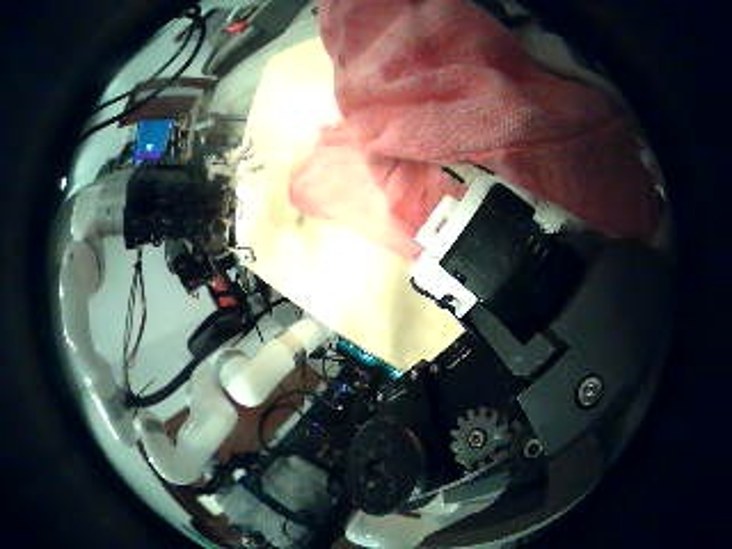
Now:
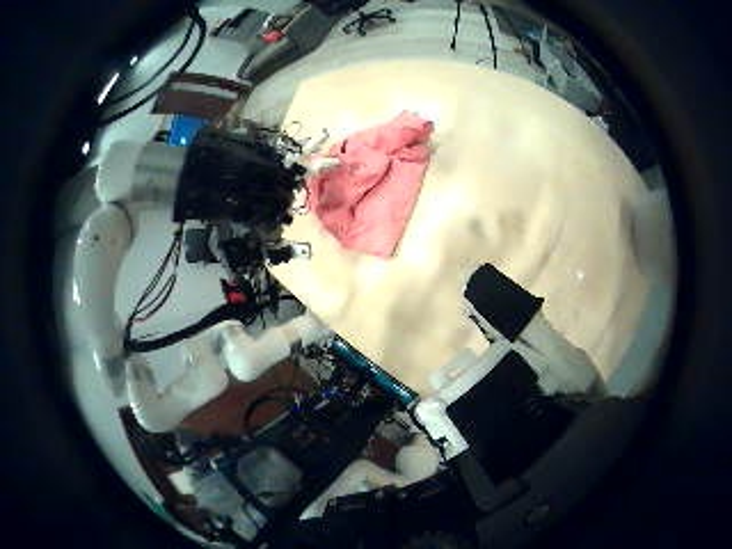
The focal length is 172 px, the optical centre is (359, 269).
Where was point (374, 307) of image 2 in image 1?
[383, 305]
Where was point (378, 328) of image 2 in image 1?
[390, 327]
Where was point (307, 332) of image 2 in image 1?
[309, 338]
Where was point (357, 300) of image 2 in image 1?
[363, 299]
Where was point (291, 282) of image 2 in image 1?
[282, 283]
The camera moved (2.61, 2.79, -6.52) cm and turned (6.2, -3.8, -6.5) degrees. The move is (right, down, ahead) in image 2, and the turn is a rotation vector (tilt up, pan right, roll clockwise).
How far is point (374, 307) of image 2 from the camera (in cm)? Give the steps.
In image 1: (383, 305)
Lens distortion: small
Corrected for the turn = (383, 305) rotated by (-6.2, 3.8, 6.5) degrees = (390, 329)
Shift in y = 329 - 307 = 22 px
Pixels from centre = 329 - 269 = 60 px
Depth = (focal length · move down - pixels from centre · move ahead) / shift = (172 · 2.79 - 60 · (-6.52)) / 22 = (479.88 - (-391.2)) / 22 = 871.08 / 22 = 39.6 cm
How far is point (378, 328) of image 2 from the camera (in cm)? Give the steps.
In image 1: (390, 327)
Lens distortion: small
Corrected for the turn = (390, 327) rotated by (-6.2, 3.8, 6.5) degrees = (395, 354)
Shift in y = 354 - 328 = 26 px
Pixels from centre = 354 - 269 = 85 px
Depth = (focal length · move down - pixels from centre · move ahead) / shift = (172 · 2.79 - 85 · (-6.52)) / 26 = (479.88 - (-554.2)) / 26 = 1034.08 / 26 = 39.8 cm
